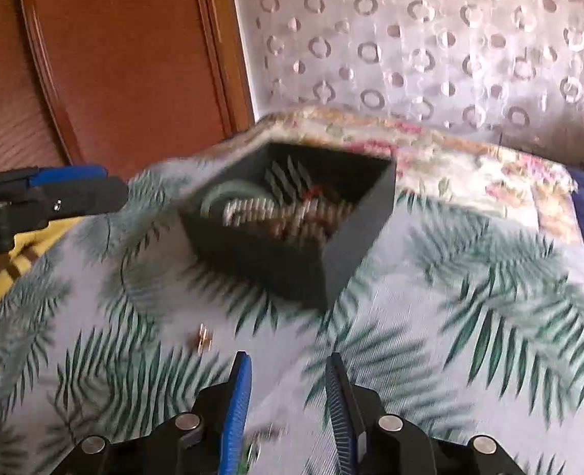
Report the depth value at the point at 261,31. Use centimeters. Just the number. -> 186.5
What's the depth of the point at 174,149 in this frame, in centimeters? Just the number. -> 111.0
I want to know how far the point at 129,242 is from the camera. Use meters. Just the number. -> 0.302
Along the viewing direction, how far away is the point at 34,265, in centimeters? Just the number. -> 30.8
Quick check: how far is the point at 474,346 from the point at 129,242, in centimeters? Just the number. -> 32.3
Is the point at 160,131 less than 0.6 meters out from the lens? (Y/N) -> N
